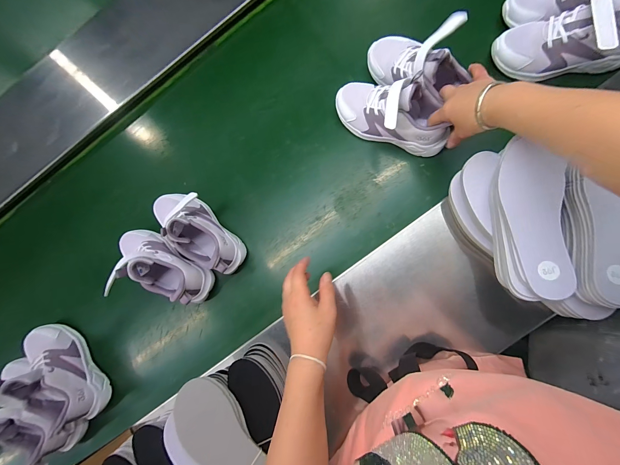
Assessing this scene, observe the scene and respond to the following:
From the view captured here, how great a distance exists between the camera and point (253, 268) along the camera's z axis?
52.6 cm

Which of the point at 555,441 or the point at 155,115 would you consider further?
the point at 155,115

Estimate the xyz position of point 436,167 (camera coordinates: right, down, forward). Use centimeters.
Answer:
(23.3, -11.8, 48.8)

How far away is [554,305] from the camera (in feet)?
1.19

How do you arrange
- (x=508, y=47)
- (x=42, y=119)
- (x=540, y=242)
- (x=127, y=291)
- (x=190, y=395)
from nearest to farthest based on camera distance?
(x=540, y=242), (x=190, y=395), (x=508, y=47), (x=127, y=291), (x=42, y=119)

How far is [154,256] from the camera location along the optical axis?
0.46 meters

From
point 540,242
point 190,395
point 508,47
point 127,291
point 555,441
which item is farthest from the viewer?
point 127,291

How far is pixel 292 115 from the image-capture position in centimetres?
53.0

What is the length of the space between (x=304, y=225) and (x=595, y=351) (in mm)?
1105

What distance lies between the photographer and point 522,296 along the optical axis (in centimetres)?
32.2

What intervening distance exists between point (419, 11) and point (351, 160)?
0.34m

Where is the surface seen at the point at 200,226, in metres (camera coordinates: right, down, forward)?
(-0.188, -0.011, 0.456)

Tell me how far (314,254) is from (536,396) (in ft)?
1.17

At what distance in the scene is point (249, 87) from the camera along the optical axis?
1.819 ft

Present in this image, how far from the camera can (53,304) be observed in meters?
0.60

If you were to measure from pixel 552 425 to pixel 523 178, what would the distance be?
26.9cm

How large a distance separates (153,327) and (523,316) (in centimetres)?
71.4

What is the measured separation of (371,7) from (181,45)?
0.45 m

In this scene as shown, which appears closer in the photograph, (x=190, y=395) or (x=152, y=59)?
(x=190, y=395)

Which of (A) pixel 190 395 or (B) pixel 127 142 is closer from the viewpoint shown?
(A) pixel 190 395

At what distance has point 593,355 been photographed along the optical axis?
0.89m

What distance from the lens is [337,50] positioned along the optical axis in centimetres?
54.1

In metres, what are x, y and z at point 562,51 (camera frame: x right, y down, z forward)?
(0.406, -0.292, 0.428)
